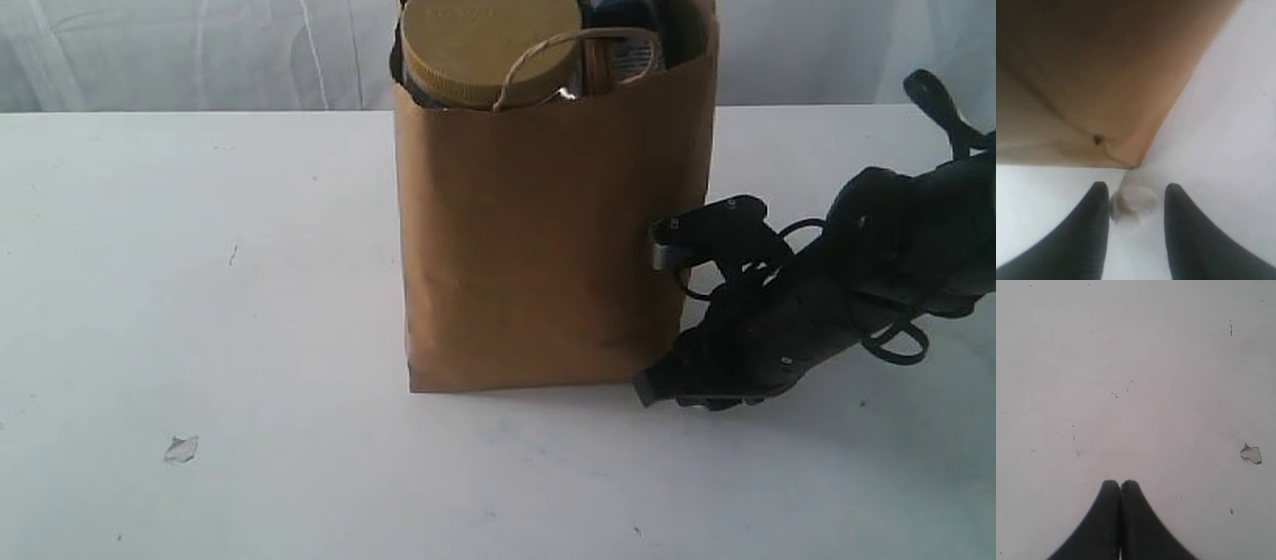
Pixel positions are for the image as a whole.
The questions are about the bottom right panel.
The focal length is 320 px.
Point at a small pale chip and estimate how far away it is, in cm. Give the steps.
Location: (1250, 453)
Opposite edges: (1241, 449), (1261, 457)
Size in the image = √((1261 − 1241)² + (457 − 449)²) = 22 px
Real size ≈ 2.0 cm
Depth = focal length × real size / size in the image = 320 × 2.0 / 22 = 29.1 cm
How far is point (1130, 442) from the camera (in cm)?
28.7
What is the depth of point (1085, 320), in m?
0.399
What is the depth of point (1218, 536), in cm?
24.5
